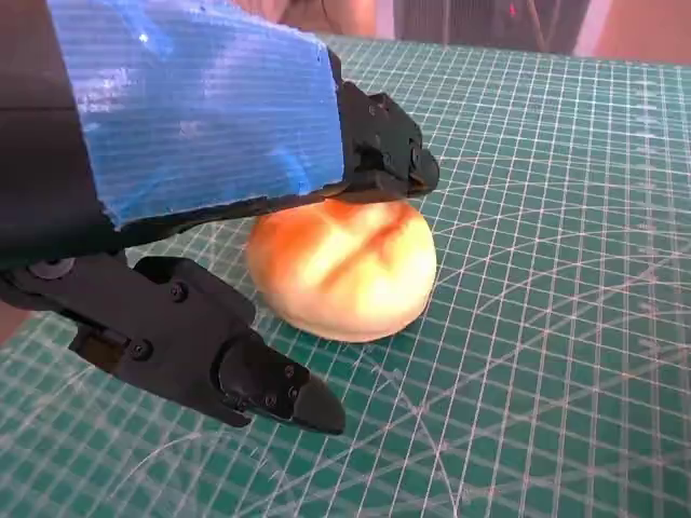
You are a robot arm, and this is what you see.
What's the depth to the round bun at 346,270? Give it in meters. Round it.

Roughly 0.15 meters from the viewpoint.

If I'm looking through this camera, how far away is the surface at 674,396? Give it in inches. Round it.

Roughly 6 inches from the viewpoint.

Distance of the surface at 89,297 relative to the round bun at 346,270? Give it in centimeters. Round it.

9 centimeters or so.

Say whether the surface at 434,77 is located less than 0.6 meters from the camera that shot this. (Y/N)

Y

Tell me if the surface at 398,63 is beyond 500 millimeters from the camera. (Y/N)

N

